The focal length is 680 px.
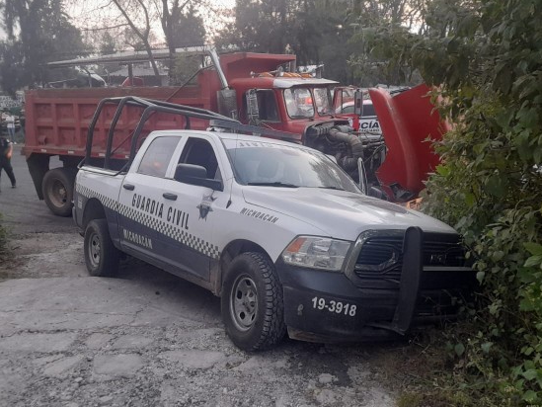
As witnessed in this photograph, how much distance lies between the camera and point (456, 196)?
5.53 m

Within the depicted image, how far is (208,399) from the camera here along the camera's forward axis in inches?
176

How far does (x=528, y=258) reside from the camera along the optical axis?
4124mm

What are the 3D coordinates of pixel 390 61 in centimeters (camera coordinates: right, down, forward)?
(83, -99, 476)

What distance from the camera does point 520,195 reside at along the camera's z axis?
4774 mm

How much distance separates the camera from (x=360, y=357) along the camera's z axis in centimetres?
519

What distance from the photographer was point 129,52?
2297 cm

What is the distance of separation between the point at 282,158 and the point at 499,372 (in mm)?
2840

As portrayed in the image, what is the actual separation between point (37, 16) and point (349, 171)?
45888mm

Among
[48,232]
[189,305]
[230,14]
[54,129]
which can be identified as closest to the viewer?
[189,305]

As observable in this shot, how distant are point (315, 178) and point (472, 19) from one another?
229 cm

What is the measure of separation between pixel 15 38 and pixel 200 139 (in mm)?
49894

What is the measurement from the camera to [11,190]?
52.1 feet

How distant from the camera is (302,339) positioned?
16.0 ft

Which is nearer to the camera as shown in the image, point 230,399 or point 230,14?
point 230,399

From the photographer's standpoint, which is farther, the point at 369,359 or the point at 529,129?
the point at 369,359

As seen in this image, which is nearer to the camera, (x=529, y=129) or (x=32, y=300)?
(x=529, y=129)

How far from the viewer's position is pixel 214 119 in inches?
293

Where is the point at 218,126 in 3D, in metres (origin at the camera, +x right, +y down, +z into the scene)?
(-0.55, -0.81, 7.18)

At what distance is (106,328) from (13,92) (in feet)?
167

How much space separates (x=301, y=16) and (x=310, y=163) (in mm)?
24354

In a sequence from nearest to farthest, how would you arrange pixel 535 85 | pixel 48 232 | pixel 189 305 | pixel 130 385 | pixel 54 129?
1. pixel 535 85
2. pixel 130 385
3. pixel 189 305
4. pixel 48 232
5. pixel 54 129

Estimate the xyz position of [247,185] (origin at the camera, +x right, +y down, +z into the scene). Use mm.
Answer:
(-202, -155, 5785)
